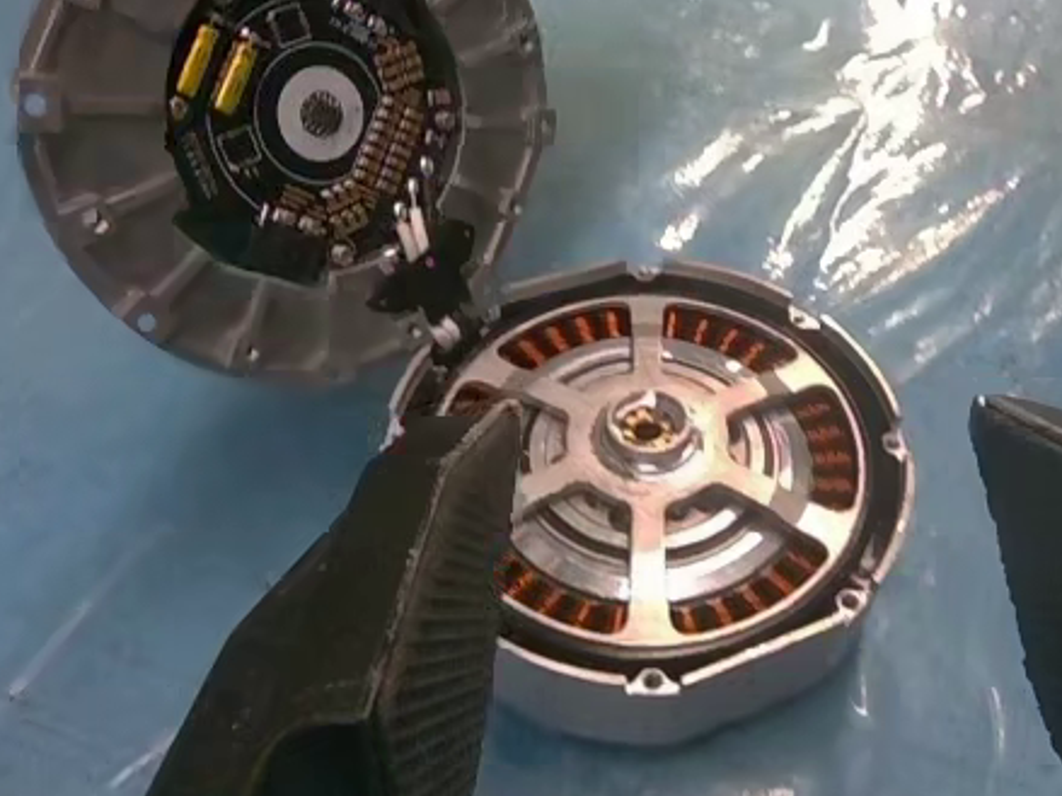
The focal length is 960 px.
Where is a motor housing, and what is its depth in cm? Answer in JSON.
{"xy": [664, 497], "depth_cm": 16.8}
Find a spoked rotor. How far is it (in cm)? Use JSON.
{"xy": [644, 451], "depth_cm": 17.4}
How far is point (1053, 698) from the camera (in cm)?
8.6
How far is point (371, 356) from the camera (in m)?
0.18
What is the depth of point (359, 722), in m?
0.06
